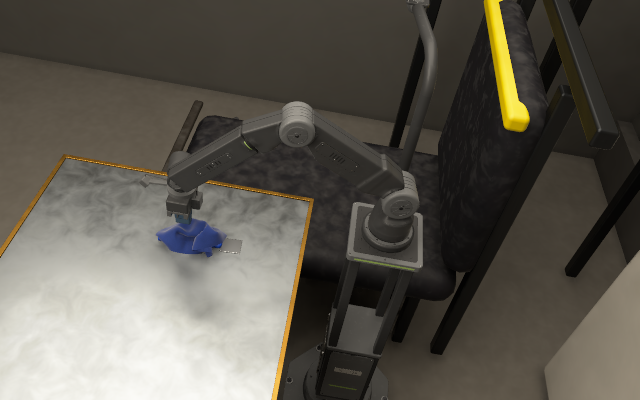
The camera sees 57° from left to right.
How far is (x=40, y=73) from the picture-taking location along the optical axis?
3.253 meters

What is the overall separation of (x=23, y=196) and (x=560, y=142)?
9.117ft

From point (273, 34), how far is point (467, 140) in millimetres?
1524

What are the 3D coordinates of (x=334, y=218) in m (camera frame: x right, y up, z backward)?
(0.052, -0.066, -2.110)

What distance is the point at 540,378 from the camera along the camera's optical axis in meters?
2.311

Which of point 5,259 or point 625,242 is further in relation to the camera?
point 625,242

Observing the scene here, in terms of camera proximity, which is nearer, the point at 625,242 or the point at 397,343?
the point at 397,343

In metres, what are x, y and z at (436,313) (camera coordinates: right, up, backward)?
(0.489, -0.476, -2.464)

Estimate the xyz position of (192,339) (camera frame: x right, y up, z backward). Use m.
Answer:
(-0.297, -0.325, -1.369)

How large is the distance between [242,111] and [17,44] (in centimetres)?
132.4

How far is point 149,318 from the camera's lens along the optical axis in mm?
1393

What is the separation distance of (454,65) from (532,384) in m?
1.613

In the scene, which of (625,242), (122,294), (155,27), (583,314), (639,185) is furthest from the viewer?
(155,27)

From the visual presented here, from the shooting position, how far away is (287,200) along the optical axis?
1.723m

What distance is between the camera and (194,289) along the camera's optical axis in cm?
146.6

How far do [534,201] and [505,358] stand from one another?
0.996 m

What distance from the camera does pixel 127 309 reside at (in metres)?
1.402

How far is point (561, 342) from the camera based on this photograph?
2.443 meters

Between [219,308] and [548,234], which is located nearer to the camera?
[219,308]

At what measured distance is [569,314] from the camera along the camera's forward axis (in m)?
2.551

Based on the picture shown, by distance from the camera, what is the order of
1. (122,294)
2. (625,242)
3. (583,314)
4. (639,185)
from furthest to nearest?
1. (625,242)
2. (583,314)
3. (639,185)
4. (122,294)

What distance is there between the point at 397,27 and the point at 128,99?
1485 millimetres

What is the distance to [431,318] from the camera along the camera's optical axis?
244.3cm
